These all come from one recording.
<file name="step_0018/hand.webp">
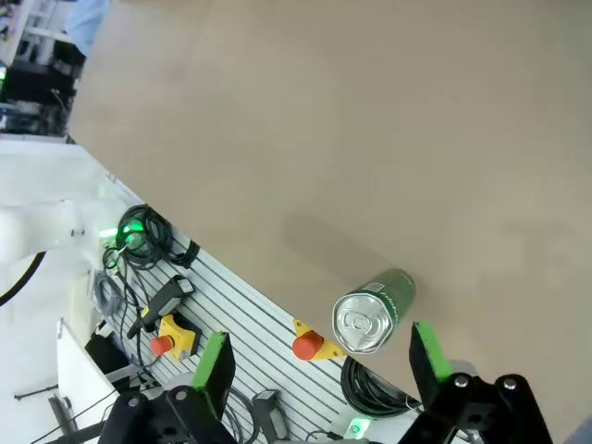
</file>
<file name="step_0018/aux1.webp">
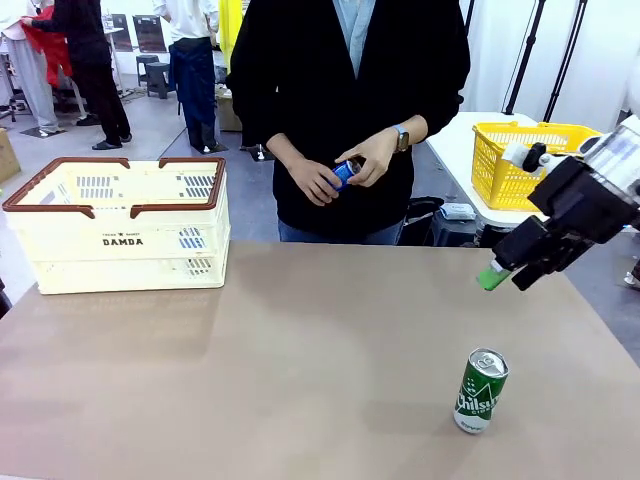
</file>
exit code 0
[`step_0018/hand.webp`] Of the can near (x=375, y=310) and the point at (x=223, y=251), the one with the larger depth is the point at (x=223, y=251).
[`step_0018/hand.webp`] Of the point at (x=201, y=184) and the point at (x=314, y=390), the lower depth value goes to the point at (x=201, y=184).
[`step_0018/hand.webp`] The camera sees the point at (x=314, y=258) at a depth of 428 millimeters.
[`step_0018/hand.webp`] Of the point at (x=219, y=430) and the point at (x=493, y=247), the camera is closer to the point at (x=219, y=430).
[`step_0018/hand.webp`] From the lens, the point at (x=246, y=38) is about 408 millimeters away.
